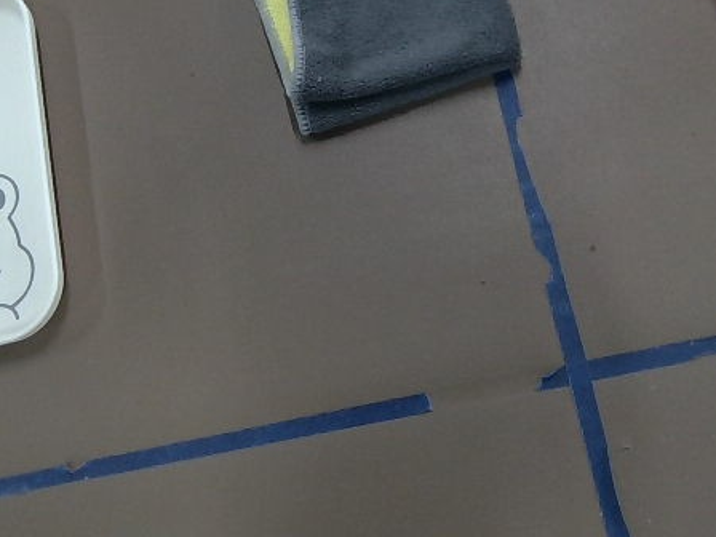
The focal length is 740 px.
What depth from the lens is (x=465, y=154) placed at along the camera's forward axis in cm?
38.4

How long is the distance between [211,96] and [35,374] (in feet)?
0.603

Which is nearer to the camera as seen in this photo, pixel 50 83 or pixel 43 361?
pixel 43 361

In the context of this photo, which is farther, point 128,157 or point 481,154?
point 128,157

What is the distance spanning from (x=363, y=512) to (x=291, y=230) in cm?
14.8

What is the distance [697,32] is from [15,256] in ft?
1.261

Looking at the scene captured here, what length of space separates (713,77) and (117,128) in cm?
31.8

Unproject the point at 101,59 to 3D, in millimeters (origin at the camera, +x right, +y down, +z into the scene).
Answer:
(-152, -124, 436)

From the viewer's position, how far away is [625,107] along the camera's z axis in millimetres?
374

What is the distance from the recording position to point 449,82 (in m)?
0.388

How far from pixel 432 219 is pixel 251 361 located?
11.9 centimetres

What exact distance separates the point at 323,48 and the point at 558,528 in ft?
0.865

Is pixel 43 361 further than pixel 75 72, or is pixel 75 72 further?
pixel 75 72

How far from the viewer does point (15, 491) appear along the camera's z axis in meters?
0.392

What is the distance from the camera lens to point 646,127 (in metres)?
0.370

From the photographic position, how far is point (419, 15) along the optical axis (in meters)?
0.391

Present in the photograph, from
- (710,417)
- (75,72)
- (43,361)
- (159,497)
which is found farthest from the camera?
(75,72)

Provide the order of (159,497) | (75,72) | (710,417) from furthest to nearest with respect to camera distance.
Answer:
(75,72)
(159,497)
(710,417)

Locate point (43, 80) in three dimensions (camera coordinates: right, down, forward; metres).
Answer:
(-0.189, -0.113, 0.440)

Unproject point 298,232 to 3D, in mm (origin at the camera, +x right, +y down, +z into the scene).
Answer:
(-32, -19, 392)

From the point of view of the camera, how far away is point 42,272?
1.353ft

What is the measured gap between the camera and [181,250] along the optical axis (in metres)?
0.402

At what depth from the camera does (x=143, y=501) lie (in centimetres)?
37.9
